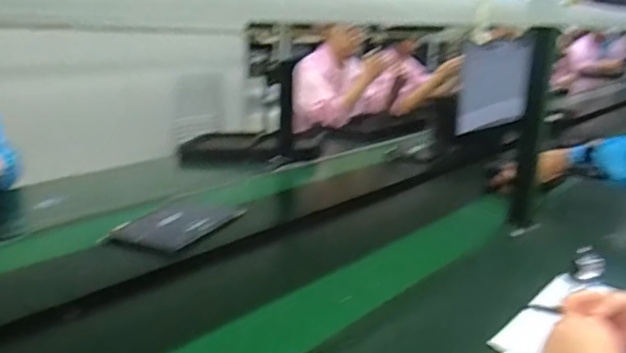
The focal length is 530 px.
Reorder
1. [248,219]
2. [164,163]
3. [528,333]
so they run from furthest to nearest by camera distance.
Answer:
[164,163] → [248,219] → [528,333]

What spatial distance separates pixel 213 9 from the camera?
525 mm

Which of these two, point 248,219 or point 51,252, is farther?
point 248,219

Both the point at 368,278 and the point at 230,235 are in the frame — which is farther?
the point at 230,235

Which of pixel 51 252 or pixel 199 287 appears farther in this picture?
pixel 51 252

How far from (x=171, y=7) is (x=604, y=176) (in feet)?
3.332

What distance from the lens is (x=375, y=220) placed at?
4.094ft

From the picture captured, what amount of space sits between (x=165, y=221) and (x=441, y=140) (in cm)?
107.0

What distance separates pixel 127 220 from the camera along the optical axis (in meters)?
1.083

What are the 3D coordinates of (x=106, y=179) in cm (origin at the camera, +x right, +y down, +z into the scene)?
(-58.7, 0.9, 150.8)

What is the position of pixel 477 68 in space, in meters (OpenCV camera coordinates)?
(0.474, -0.311, 1.533)

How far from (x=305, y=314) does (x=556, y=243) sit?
81.5 cm

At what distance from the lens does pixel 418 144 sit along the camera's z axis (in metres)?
1.945

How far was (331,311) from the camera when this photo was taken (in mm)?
776

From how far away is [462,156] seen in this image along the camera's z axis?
1.721m

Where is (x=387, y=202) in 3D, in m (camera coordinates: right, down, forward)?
(0.191, 0.065, 1.354)

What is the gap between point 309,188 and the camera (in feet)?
4.822

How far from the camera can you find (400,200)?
1363 millimetres

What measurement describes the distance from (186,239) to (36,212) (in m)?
0.409

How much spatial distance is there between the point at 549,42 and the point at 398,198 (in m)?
0.530

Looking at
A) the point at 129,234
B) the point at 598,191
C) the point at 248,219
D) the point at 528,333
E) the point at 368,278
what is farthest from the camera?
the point at 598,191

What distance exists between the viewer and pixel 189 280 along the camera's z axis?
0.889 metres

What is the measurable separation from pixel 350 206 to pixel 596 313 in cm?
70.4
